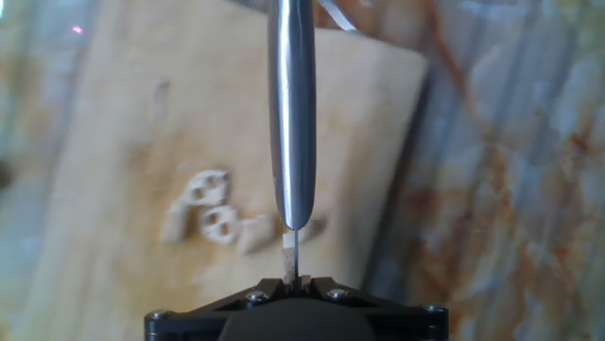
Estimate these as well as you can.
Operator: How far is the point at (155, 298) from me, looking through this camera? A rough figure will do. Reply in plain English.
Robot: Estimated at 12 inches.
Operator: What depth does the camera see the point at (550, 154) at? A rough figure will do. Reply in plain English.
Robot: The camera is 14 inches from the point at (550, 154).
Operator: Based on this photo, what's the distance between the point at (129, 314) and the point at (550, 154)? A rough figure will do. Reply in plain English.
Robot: About 14 inches.
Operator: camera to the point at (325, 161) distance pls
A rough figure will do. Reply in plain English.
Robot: About 12 inches from the camera.
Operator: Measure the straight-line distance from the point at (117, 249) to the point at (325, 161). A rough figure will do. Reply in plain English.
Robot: approx 6 inches
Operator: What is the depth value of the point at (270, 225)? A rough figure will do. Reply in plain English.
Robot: Roughly 12 inches from the viewpoint.
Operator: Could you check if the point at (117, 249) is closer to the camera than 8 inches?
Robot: no
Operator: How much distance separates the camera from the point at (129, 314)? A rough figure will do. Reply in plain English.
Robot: 12 inches or so.
